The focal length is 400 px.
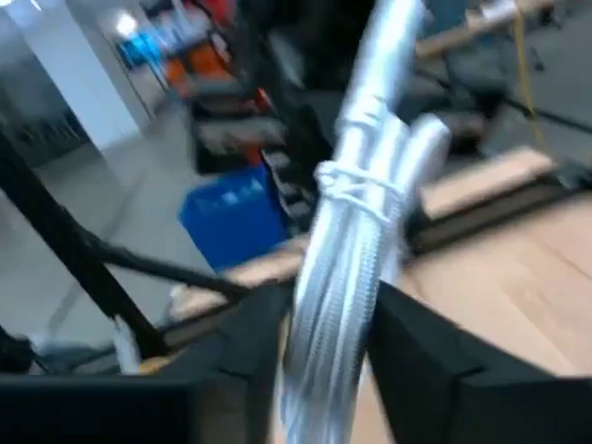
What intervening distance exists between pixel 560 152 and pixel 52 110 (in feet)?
17.14

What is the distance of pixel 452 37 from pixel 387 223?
7.286ft

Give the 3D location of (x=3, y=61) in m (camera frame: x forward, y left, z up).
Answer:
(4.309, 3.304, 1.816)

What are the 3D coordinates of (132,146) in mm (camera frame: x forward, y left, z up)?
(5245, 2198, 1018)

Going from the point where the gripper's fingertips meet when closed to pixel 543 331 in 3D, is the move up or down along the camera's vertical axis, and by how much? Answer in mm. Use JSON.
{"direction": "down", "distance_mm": 104}

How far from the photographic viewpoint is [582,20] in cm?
370.6

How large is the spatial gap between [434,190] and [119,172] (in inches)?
196.52

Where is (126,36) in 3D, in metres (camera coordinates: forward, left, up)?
(4.776, 2.083, 2.278)

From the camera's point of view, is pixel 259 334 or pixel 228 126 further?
pixel 228 126

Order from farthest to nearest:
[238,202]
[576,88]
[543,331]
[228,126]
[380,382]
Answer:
[576,88] > [238,202] > [543,331] > [228,126] > [380,382]

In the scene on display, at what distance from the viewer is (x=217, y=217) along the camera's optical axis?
7.338 feet

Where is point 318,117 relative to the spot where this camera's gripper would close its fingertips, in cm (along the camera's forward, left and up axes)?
(9.1, -0.5, 7.1)

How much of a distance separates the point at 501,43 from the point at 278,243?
276.6 cm

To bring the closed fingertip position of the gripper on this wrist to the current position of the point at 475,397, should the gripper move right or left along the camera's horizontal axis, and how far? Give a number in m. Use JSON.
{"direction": "right", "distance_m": 0.018}

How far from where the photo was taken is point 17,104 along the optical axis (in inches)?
181.54

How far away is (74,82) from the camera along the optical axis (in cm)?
475.6

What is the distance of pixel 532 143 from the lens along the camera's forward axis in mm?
2354

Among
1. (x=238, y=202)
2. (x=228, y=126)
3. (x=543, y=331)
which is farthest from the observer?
(x=238, y=202)

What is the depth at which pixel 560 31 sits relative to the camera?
12.143 ft

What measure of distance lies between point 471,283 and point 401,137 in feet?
1.67

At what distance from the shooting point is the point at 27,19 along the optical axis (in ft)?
14.29

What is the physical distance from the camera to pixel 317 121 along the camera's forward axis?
0.20m

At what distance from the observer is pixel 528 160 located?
0.72 metres

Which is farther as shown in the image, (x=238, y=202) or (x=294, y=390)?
(x=238, y=202)

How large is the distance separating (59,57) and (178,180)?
2.35m

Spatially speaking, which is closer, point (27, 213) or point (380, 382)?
point (380, 382)

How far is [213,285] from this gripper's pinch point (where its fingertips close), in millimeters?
512
